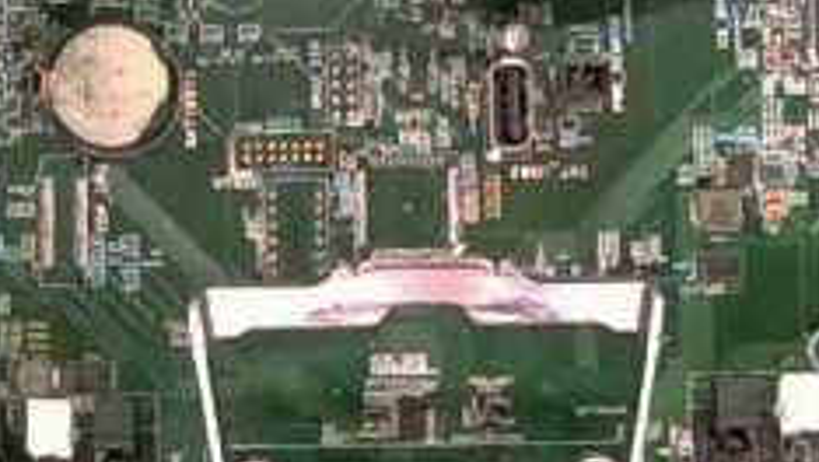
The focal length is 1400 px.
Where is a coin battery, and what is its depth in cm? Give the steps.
Pixel: (106, 85)
Edge pixels: (70, 33), (152, 142)
Apparent span = √((152 - 70)² + (142 - 33)²) = 136 px
Real span ≈ 2.3 cm
Distance from the camera = focal length · real span / apparent span = 1400 · 2.3 / 136 = 23.7 cm
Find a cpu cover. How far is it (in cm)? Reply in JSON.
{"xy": [425, 306], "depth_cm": 22.6}
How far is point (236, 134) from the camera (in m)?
0.232
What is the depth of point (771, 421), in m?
0.215
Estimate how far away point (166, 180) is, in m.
0.232
